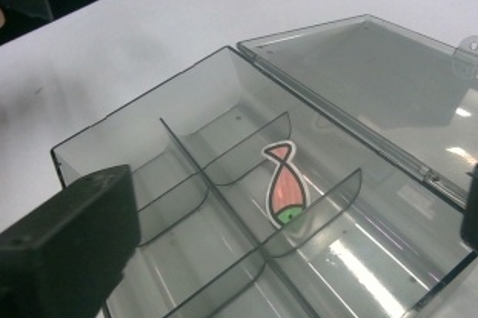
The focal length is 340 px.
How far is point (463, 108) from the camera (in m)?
0.199
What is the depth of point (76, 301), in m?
0.061
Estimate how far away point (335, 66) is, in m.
0.249
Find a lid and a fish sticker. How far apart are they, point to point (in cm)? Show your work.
Lid: pixel (449, 112), depth ≈ 20.0 cm
Fish sticker: pixel (289, 197), depth ≈ 17.8 cm
Gap across the image ≈ 10.9 cm
Depth gap = 20.0 - 17.8 = 2.2 cm
Total distance = sqrt(gap across the image^2 + depth gap^2) = sqrt(10.9^2 + 2.2^2) = 11.1 cm
